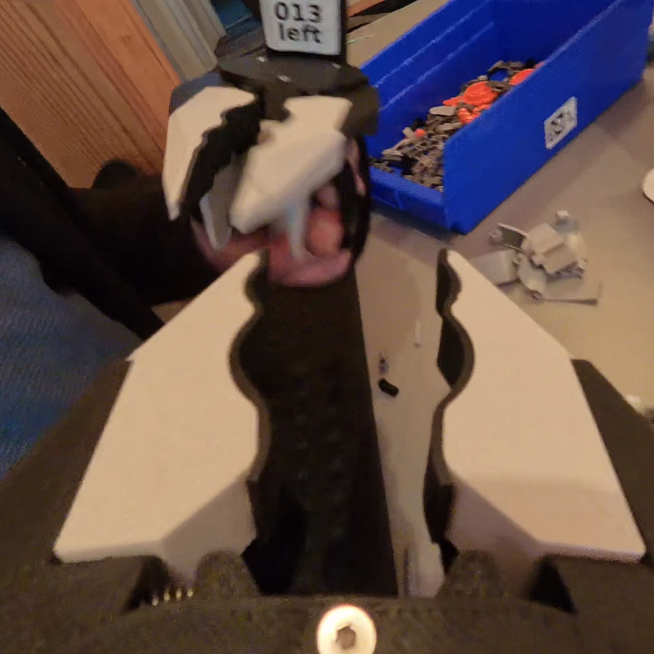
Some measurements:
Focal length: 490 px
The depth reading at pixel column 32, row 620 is 5.8 centimetres.
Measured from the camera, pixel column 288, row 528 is 31.0 centimetres away.
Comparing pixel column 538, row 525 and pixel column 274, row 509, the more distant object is pixel column 274, row 509.
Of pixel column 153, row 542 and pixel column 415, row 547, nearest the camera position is pixel column 153, row 542.
